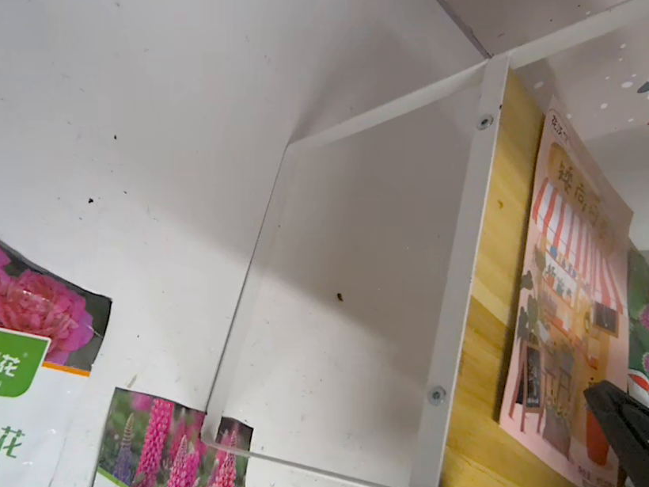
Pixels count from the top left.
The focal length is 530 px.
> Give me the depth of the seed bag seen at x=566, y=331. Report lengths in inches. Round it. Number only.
12
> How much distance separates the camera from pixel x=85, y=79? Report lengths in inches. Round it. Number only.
11
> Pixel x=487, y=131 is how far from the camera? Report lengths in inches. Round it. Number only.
11
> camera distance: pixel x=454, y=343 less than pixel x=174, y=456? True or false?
true
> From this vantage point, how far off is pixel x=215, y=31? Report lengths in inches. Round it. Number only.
14
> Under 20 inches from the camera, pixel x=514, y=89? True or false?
true
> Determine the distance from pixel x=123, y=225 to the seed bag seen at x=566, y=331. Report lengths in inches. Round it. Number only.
10
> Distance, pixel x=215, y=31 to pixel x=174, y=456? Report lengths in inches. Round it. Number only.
10
